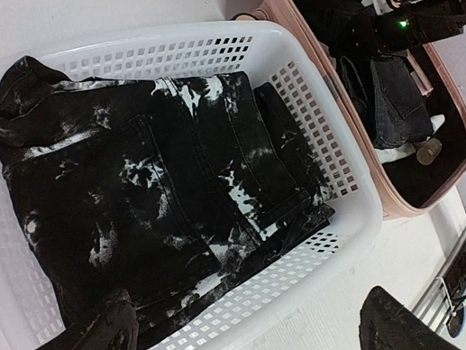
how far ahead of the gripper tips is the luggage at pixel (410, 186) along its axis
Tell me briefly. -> Roughly 31.2 cm ahead of the tips.
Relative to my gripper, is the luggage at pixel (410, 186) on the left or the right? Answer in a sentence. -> I'm going with right.
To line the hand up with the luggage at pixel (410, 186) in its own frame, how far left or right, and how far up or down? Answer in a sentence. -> Move 25.2 cm to the right and 15.4 cm down.
